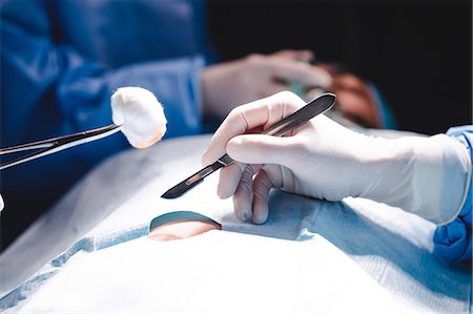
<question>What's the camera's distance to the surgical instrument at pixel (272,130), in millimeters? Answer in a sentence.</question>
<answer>Along the camera's viewing axis, the surgical instrument at pixel (272,130) is 676 millimeters out.</answer>
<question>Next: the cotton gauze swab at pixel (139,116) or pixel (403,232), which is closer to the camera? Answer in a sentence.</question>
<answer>Comparing the cotton gauze swab at pixel (139,116) and pixel (403,232), the smaller distance from the camera belongs to the cotton gauze swab at pixel (139,116).</answer>
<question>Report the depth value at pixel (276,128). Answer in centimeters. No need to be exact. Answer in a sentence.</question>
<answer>Pixel (276,128) sits 68 centimeters from the camera.</answer>
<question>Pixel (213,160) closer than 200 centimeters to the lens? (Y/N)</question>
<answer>Y.</answer>
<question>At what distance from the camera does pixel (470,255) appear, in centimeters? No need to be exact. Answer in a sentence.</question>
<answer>From the lens, pixel (470,255) is about 73 centimeters away.</answer>
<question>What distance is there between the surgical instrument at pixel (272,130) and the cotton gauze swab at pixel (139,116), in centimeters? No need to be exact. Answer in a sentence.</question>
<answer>Measured in 3D, the distance from the surgical instrument at pixel (272,130) to the cotton gauze swab at pixel (139,116) is 12 centimeters.</answer>
